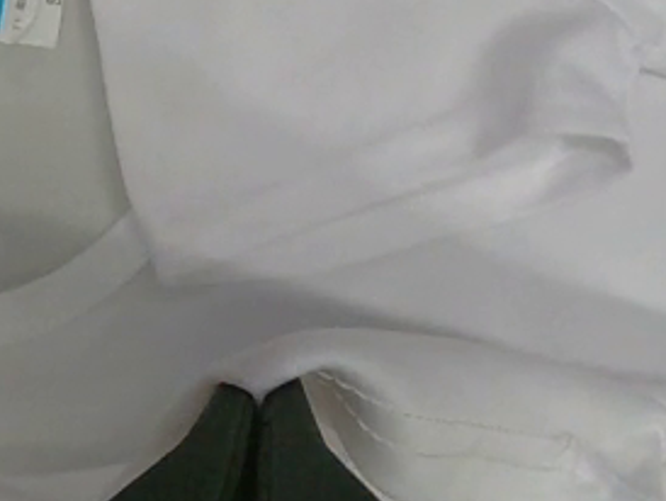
Guess how far the spot at 326,283 is from the lens.
(1) 423 millimeters
(2) 300 millimeters
(2) 300 millimeters
Range to the spot at 161,487?
(1) 24 millimeters
(2) 95 millimeters
(3) 48 millimeters
(4) 189 millimeters
(2) 95 millimeters
How far into the scene is the spot at 6,71, counting from the camera?
(1) 564 millimeters
(2) 56 millimeters
(3) 121 millimeters
(4) 261 millimeters
(4) 261 millimeters
Not the pixel distance, the real one: how far is the spot at 317,25 from the spot at 161,487?
(1) 216 millimeters
(2) 100 millimeters
(1) 216 millimeters
Roughly how far is the spot at 326,283 from the spot at 467,54 in the actual scene?
(1) 86 millimeters
(2) 44 millimeters
(1) 86 millimeters
What's the 3D distance the spot at 271,35 to the spot at 6,71?
(1) 36 millimeters
(2) 168 millimeters
(3) 77 millimeters
(4) 16 millimeters
(3) 77 millimeters
